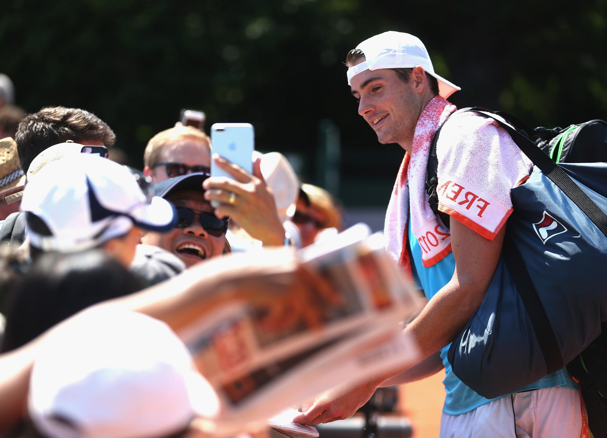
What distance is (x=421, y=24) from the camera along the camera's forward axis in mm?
35281

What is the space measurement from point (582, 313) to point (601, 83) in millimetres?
30301

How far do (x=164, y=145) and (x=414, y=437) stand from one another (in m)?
5.38

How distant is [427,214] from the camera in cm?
536

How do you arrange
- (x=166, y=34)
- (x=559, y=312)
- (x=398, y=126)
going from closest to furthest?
(x=559, y=312) < (x=398, y=126) < (x=166, y=34)

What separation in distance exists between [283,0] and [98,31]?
4605 mm

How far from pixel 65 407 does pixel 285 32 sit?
29.1 m

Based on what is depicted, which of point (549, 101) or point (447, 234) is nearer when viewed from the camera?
point (447, 234)

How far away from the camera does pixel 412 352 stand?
2.73 m

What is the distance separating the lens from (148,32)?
98.1ft

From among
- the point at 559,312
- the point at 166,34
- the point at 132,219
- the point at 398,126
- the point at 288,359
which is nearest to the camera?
the point at 288,359

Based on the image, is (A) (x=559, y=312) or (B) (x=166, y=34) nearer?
(A) (x=559, y=312)

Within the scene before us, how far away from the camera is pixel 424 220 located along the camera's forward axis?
537cm

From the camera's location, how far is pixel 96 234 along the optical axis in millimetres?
3414

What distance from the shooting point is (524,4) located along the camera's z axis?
3312cm

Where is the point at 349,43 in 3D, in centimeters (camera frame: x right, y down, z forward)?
(110, -417, 3366)

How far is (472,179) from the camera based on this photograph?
4891mm

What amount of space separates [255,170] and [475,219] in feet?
3.48

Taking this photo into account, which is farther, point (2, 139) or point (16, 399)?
point (2, 139)

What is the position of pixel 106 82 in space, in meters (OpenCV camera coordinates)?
(-4.22, -2.94, 30.37)

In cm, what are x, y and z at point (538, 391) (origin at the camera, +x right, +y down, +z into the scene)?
(85, 62, 512)

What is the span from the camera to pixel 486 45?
112 ft

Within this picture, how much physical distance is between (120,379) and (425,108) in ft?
11.0
